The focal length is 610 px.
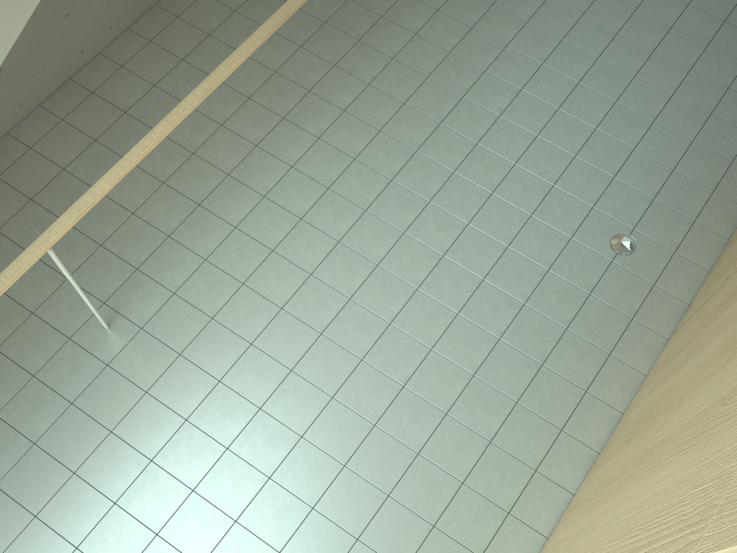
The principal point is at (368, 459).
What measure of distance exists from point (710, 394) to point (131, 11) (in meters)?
5.10

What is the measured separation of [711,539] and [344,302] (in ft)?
9.94

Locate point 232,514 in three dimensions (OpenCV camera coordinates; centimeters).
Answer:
(-80, 32, 359)

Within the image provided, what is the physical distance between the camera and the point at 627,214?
14.2ft

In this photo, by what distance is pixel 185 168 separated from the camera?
14.3 feet

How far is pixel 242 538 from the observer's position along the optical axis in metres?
3.55

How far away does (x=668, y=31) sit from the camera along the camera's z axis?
490cm

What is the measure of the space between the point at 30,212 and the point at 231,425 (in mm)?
2151

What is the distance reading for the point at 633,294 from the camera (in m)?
4.13

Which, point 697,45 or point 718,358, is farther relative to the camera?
point 697,45

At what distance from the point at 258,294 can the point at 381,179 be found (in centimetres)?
127

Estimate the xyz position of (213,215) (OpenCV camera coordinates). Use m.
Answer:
(-1.08, -1.69, 4.24)

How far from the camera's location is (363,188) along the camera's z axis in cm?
435

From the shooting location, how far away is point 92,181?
4.31 meters

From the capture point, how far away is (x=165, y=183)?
4.32 meters

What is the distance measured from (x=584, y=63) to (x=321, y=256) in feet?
8.87

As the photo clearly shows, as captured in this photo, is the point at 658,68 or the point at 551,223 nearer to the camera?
the point at 551,223

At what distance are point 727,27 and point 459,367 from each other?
12.6ft

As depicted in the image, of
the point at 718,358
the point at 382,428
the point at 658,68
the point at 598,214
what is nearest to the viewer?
the point at 718,358

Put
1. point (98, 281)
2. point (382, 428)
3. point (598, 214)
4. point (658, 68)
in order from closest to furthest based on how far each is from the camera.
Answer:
point (382, 428) → point (98, 281) → point (598, 214) → point (658, 68)

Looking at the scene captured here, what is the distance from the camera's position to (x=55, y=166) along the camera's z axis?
4343 mm

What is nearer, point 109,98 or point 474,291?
point 474,291

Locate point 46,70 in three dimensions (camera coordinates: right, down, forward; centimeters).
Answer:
(-232, -280, 441)
